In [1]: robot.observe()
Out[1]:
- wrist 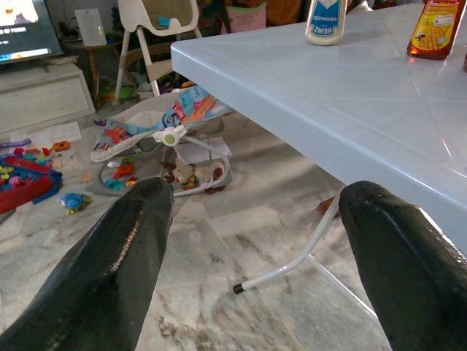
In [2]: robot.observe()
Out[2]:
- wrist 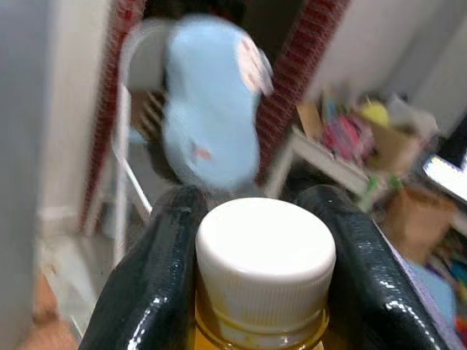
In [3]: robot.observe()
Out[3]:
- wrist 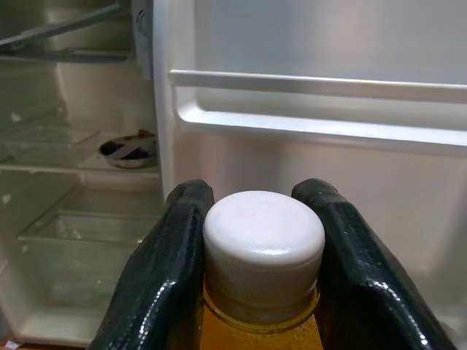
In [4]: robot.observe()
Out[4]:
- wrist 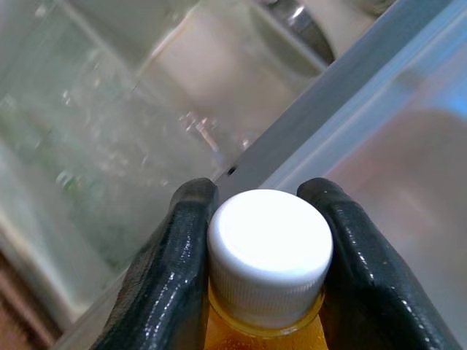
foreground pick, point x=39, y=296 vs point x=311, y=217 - Point x=311, y=217.
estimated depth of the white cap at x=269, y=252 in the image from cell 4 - 6 cm.
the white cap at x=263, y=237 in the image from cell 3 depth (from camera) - 6 cm.
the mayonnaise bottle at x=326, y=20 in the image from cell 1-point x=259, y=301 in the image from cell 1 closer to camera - The mayonnaise bottle at x=326, y=20 in the image from cell 1.
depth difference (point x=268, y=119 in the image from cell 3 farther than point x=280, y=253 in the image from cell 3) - 21 cm.
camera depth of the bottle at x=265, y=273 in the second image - 6 cm.
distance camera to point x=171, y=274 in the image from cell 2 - 6 cm.
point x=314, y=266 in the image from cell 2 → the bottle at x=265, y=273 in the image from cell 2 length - 1 cm.
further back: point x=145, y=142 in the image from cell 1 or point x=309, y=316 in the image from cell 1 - Point x=145, y=142 in the image from cell 1.
